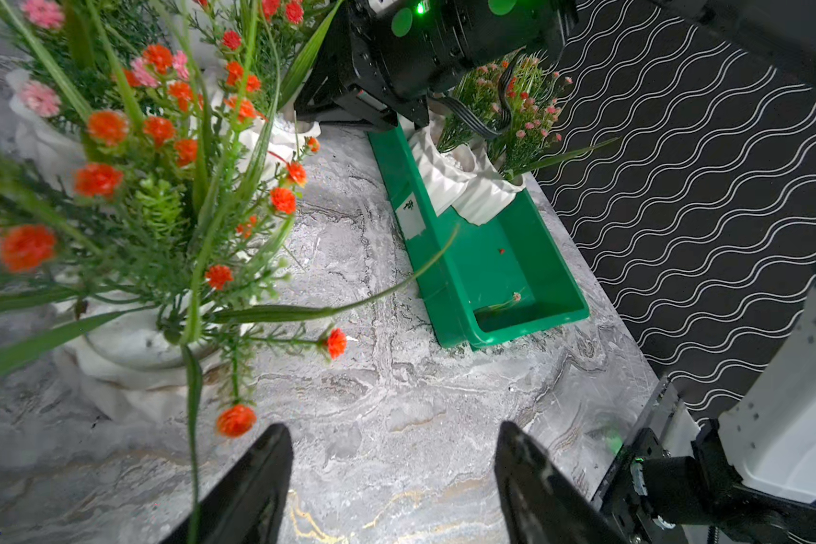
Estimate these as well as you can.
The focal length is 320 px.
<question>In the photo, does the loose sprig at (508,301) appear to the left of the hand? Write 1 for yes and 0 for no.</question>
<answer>0</answer>
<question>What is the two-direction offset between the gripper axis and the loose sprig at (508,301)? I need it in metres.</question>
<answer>0.154 m right, 0.158 m down.</answer>
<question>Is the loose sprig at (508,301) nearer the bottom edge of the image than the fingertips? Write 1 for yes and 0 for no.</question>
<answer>0.</answer>
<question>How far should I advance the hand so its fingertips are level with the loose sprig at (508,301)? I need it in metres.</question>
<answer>Around 0.312 m.</answer>
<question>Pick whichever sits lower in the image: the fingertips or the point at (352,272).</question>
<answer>The fingertips.</answer>
